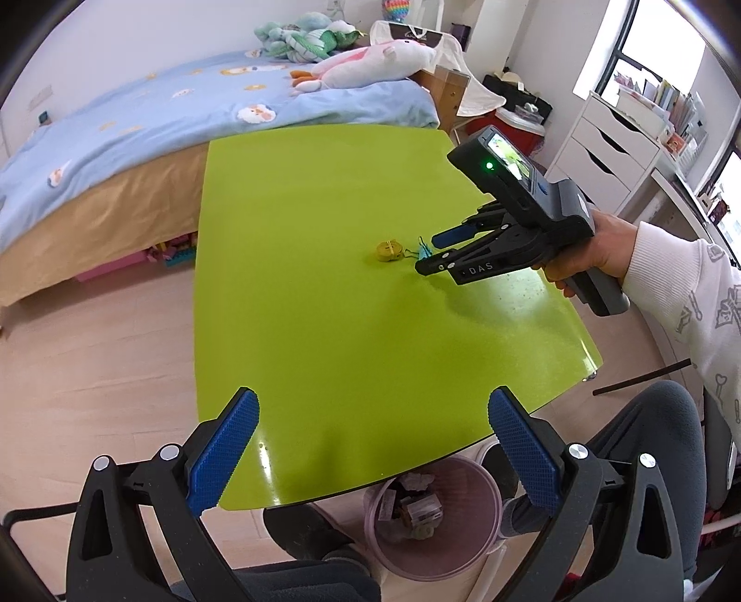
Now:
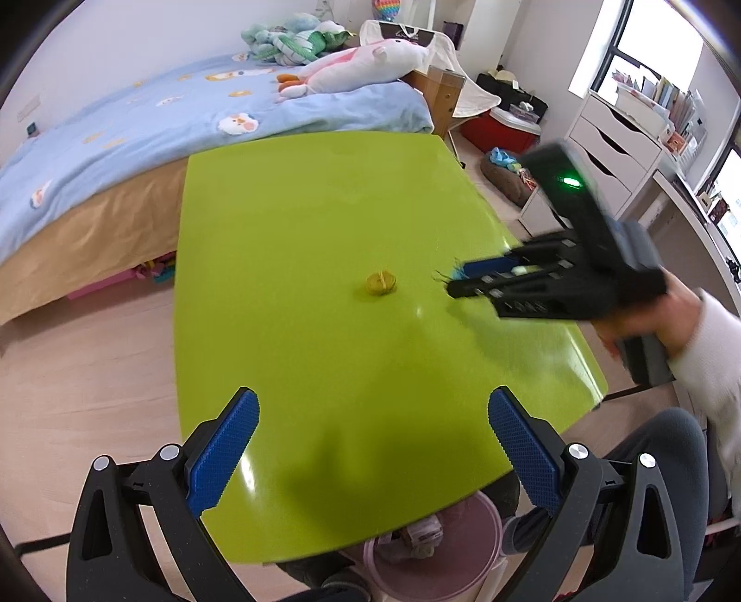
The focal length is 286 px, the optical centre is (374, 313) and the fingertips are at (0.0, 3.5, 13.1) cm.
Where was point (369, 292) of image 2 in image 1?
[378, 258]
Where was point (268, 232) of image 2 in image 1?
[286, 209]
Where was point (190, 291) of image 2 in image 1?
[209, 271]
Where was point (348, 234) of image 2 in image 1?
[360, 211]
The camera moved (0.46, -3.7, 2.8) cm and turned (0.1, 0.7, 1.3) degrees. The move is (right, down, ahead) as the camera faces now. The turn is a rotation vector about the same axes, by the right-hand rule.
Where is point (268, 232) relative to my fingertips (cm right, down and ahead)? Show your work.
Match in image 1: (286, 209)
Lens distortion: too large to triangulate
Estimated depth ≈ 30.2 cm
Right of the camera ≈ -12.1 cm
Down from the camera ≈ -9.3 cm
Offset = (right, down, depth) − fingertips = (-12.1, -9.3, 30.2) − (0.0, 3.5, 13.1) = (-12.1, -12.8, 17.1) cm
Would closing now pinch that exact spot? no
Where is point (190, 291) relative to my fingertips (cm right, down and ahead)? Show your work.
Match in image 1: (209, 271)
Lens distortion: too large to triangulate
Estimated depth ≈ 25.0 cm
Right of the camera ≈ -19.0 cm
Down from the camera ≈ -2.2 cm
Offset = (right, down, depth) − fingertips = (-19.0, -2.2, 25.0) − (0.0, 3.5, 13.1) = (-19.0, -5.7, 11.9) cm
Would closing now pinch that exact spot? no
